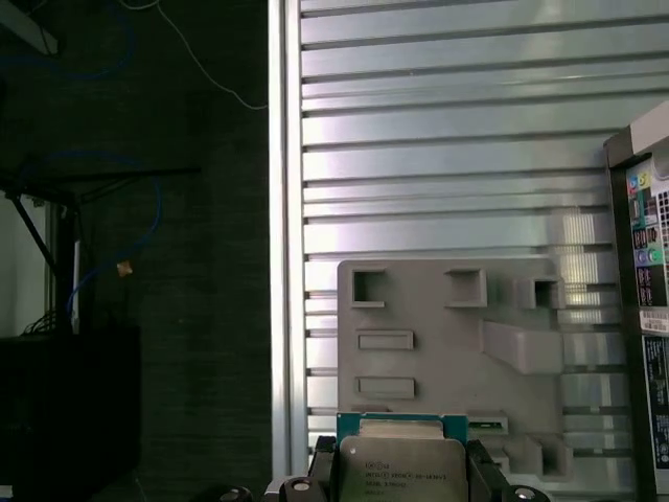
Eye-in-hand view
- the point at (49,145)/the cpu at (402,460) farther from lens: the point at (49,145)
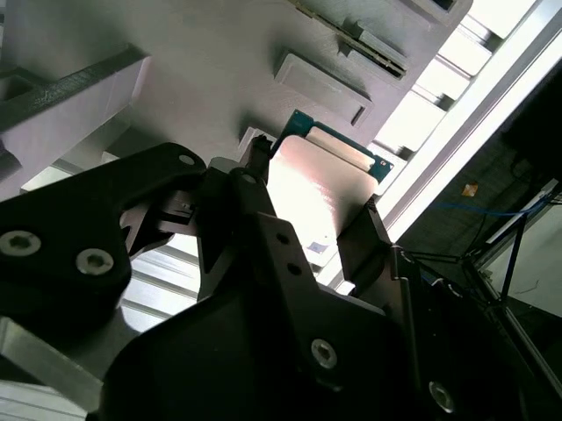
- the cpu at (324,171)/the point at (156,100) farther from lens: the point at (156,100)
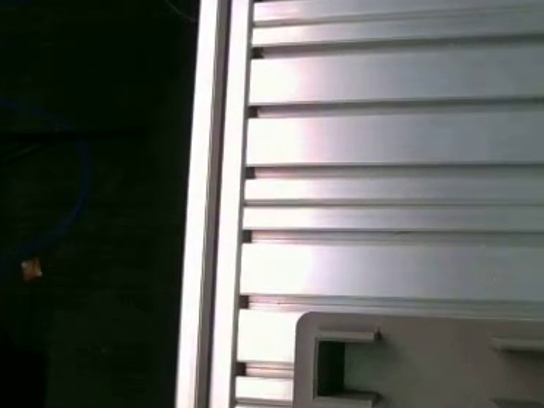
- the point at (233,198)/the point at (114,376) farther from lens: the point at (114,376)
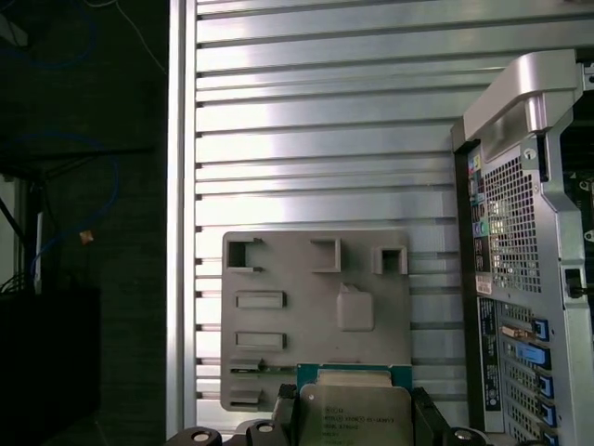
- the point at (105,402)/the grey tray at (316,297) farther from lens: the point at (105,402)
